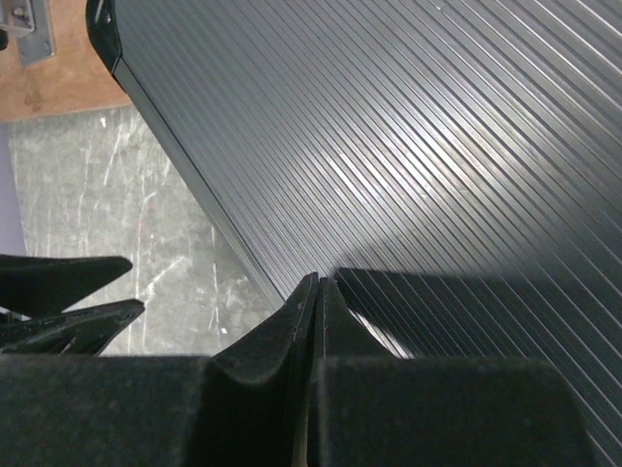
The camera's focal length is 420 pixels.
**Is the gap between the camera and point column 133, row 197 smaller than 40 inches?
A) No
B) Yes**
B)

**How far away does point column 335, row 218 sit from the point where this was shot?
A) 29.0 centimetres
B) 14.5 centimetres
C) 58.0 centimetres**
B)

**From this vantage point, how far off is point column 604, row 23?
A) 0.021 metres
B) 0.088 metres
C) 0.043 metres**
B)

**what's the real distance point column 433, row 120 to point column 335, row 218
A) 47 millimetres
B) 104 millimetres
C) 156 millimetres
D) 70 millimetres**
A)

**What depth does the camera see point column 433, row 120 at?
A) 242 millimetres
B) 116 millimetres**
B)

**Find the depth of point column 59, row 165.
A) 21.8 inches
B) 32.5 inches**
A)

